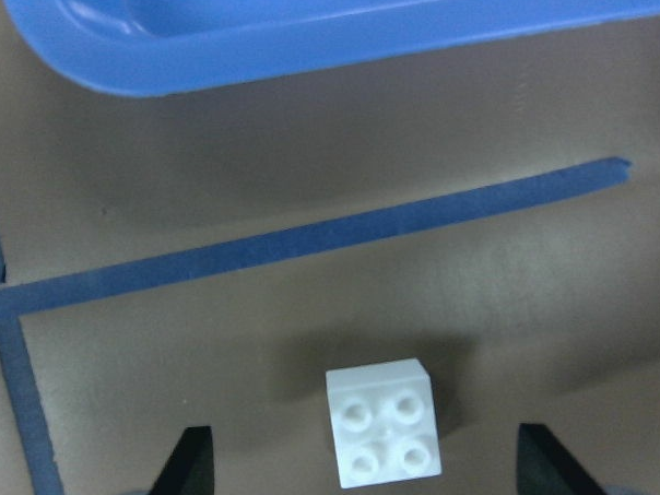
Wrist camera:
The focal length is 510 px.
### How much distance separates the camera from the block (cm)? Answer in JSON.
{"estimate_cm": 15.6}

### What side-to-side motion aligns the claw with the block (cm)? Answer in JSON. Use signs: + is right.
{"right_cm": 0.4}

